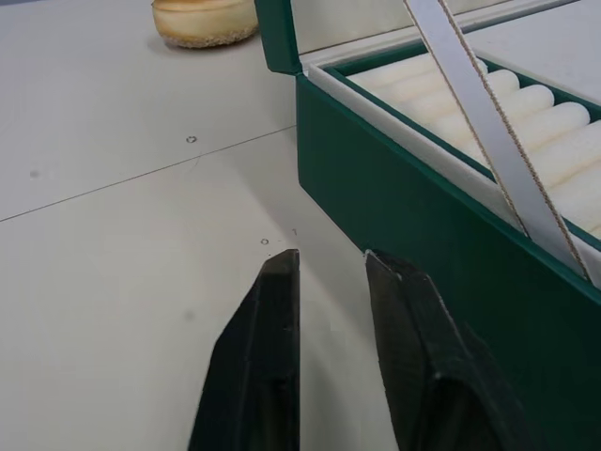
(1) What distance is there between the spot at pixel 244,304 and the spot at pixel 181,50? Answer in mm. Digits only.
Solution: 335
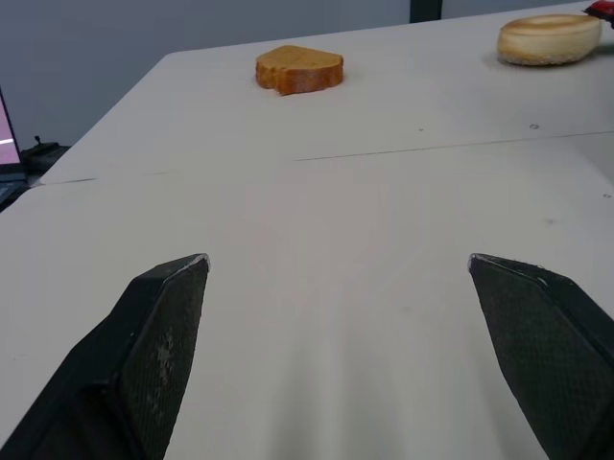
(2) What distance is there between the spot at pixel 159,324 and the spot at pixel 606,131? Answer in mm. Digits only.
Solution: 338
